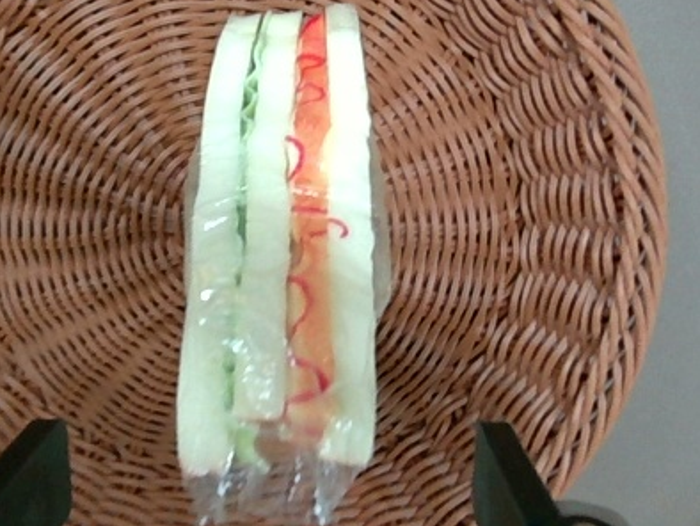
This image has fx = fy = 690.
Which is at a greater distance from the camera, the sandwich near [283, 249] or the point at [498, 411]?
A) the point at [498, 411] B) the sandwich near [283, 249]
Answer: A
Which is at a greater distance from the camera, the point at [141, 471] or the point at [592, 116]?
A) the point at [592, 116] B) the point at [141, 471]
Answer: B
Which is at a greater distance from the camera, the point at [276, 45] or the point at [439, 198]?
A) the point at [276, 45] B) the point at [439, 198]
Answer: B
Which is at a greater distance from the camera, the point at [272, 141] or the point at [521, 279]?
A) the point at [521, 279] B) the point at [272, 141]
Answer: A
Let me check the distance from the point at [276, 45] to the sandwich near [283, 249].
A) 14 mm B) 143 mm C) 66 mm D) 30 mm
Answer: C
